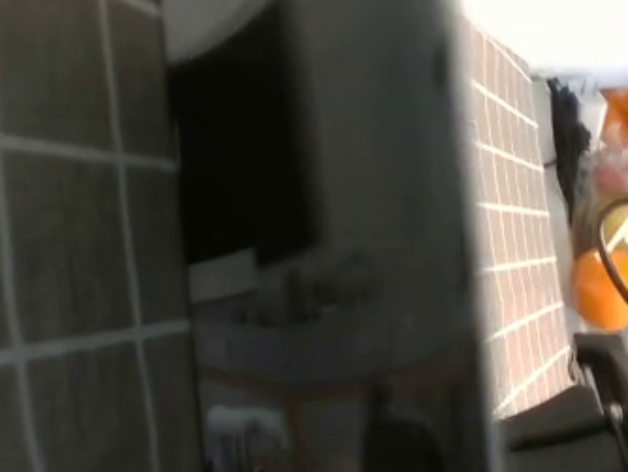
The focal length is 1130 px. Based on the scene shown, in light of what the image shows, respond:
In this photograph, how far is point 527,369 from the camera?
2.390 ft

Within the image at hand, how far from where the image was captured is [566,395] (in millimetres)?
428

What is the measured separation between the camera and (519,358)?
2.337ft

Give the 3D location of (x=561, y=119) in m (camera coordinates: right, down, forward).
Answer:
(0.210, -0.099, 0.976)

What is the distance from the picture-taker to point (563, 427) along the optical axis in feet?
1.357

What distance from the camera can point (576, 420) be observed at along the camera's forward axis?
0.414 m

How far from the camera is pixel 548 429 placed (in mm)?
415

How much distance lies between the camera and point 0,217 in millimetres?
204

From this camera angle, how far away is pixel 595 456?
40.1 centimetres

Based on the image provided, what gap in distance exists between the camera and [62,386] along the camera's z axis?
0.709 feet
